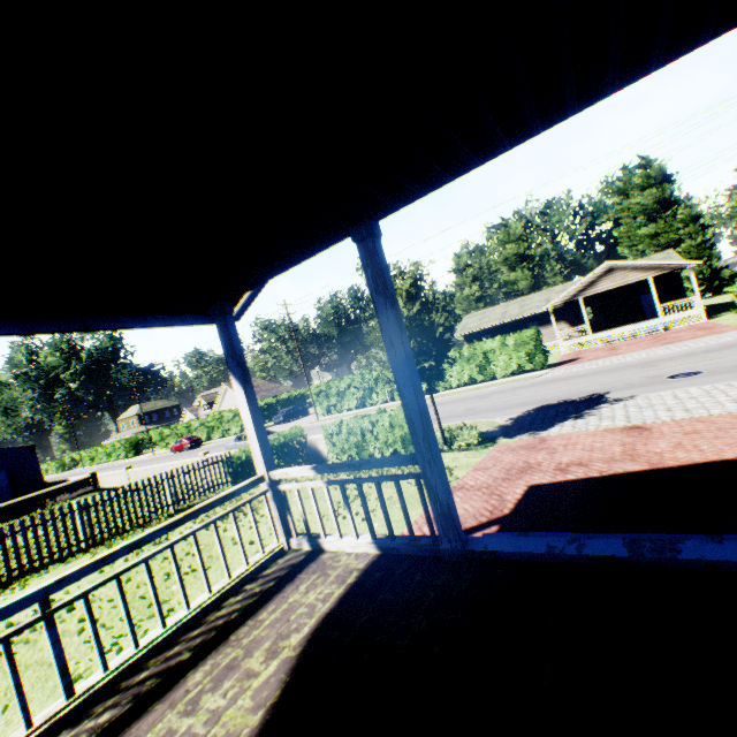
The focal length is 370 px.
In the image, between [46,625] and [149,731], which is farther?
[46,625]

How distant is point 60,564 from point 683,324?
40596 millimetres

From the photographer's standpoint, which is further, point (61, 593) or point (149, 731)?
point (61, 593)

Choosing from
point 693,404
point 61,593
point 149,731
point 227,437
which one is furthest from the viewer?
point 227,437

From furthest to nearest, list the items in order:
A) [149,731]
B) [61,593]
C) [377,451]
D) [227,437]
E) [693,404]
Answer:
[227,437]
[377,451]
[693,404]
[61,593]
[149,731]

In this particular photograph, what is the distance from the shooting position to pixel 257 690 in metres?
2.74

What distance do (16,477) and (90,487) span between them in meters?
10.3

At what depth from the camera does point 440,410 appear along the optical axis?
21.9 meters

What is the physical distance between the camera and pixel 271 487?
16.5 ft

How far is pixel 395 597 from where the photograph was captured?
337 centimetres

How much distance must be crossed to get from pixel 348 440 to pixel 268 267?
12231mm

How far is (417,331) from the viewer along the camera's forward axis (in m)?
11.4

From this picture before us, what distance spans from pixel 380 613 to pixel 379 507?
4.93 metres

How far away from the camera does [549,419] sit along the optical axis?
13.1 meters

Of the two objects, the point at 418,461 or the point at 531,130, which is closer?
the point at 531,130

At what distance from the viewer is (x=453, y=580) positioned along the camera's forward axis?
3.36 meters

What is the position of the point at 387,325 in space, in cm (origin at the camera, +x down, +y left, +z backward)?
(-43, -19, -371)

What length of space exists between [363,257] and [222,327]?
241 cm

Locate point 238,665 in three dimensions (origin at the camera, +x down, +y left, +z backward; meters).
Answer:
(2.46, 1.08, -3.06)

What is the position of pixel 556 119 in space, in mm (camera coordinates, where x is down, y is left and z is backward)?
(-1880, -1420, -2779)

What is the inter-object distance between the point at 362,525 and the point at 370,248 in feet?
18.3

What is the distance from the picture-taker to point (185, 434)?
50.5 meters

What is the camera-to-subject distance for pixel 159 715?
2.76 m
